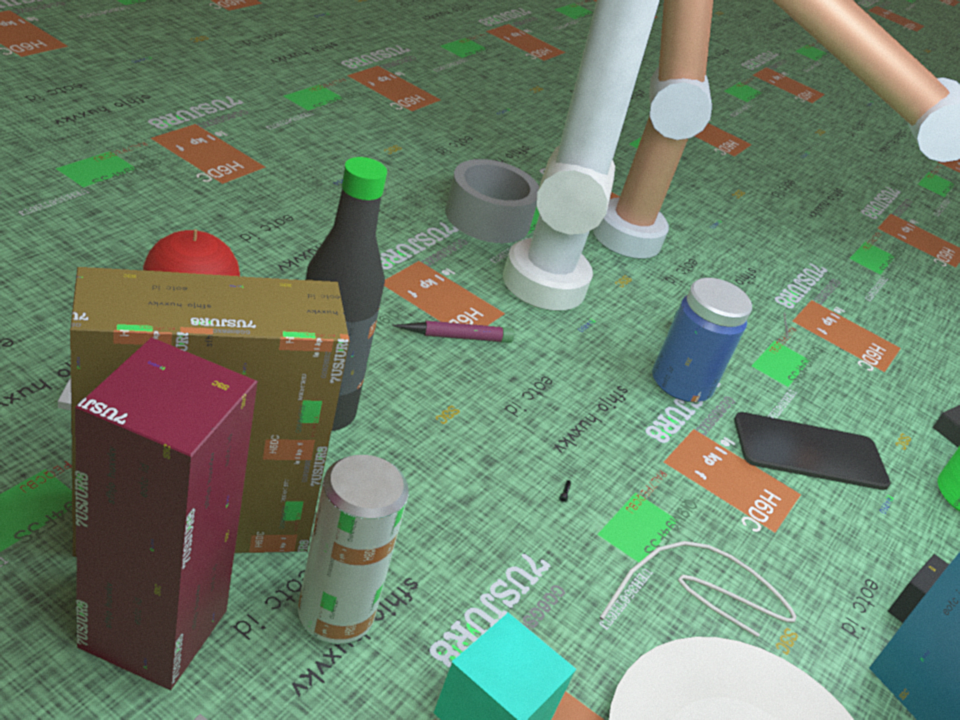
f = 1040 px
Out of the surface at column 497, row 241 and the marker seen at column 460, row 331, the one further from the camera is the surface at column 497, row 241.
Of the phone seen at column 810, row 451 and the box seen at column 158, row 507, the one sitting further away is the phone.
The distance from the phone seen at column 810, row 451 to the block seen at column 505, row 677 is 0.46 m.
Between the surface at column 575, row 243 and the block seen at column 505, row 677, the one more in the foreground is the block seen at column 505, row 677.
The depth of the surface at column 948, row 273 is 1.35 m.
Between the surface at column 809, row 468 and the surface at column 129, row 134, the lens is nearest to the surface at column 809, row 468.
